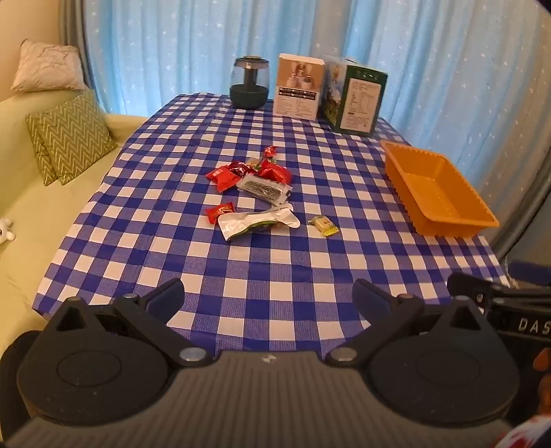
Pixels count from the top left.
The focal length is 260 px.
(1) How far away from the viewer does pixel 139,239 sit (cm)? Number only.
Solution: 33.7
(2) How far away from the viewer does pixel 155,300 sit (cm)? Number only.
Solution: 9.7
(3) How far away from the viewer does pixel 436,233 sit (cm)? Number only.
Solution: 39.4
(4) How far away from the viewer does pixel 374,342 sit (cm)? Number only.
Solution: 6.3
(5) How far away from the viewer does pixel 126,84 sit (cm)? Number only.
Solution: 109.4
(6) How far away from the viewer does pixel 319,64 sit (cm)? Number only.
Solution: 61.8
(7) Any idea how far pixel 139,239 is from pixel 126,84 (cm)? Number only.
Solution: 121.3
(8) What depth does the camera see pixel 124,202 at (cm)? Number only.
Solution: 39.1
